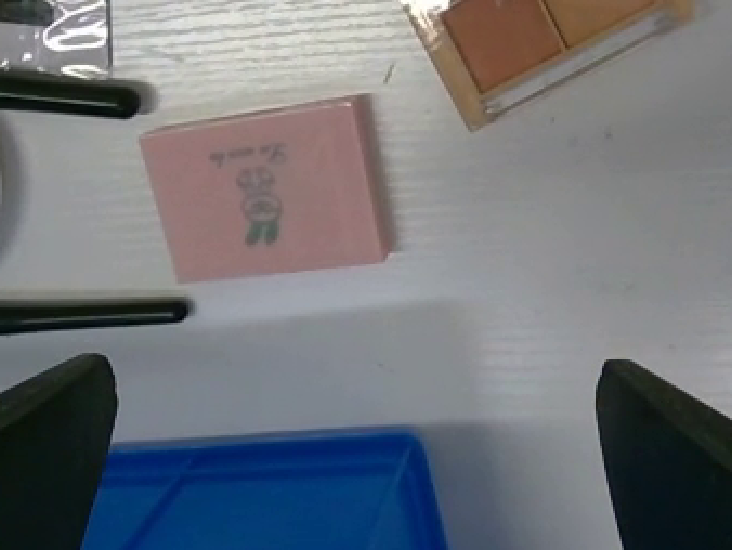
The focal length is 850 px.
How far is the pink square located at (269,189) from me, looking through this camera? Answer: 27 centimetres
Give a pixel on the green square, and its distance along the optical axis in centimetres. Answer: not in the image
